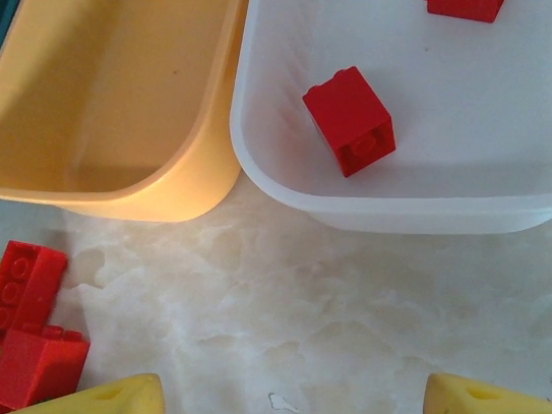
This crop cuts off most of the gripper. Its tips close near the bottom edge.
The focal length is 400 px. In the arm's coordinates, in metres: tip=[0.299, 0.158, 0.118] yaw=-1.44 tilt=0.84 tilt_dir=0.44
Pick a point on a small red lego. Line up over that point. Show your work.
Small red lego: at (351, 117)
Spot straight below the gripper: (365, 388)
Error right in the picture ≈ 0.007 m (as if seen from straight overhead; perspective puts the point's pixel left of the landing spot)
Error up in the picture ≈ 0.126 m
Picture right, in the arm's axes = (cos(yaw), sin(yaw)) = (cos(-1.44), sin(-1.44)) = (0.130, -0.991)
Picture up, in the arm's axes = (-sin(yaw), cos(yaw)) = (0.991, 0.130)
Move = error right * picture right + error up * picture up = 0.007 * (0.130, -0.991) + 0.126 * (0.991, 0.130) = (0.126, 0.009) m
Goal = tip + move = (0.299, 0.158) + (0.126, 0.009) = (0.425, 0.167) m
Distance to move = sqrt(0.126^2 + 0.009^2) = 0.126 m
Lined up before the move (within 0.02 m)? 0.126 >= 0.02, so no
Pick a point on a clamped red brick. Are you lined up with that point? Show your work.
Clamped red brick: at (25, 284)
Spot straight below the gripper: (365, 388)
Error right in the picture ≈ -0.201 m
Error up in the picture ≈ 0.060 m
Picture right, in the arm's axes = (cos(yaw), sin(yaw)) = (cos(-1.44), sin(-1.44)) = (0.130, -0.991)
Picture up, in the arm's axes = (-sin(yaw), cos(yaw)) = (0.991, 0.130)
Move = error right * picture right + error up * picture up = -0.201 * (0.130, -0.991) + 0.060 * (0.991, 0.130) = (0.033, 0.207) m
Goal = tip + move = (0.299, 0.158) + (0.033, 0.207) = (0.332, 0.365) m
Distance to move = sqrt(0.033^2 + 0.207^2) = 0.210 m
Lined up (within 0.02 m)? 0.210 >= 0.02, so no
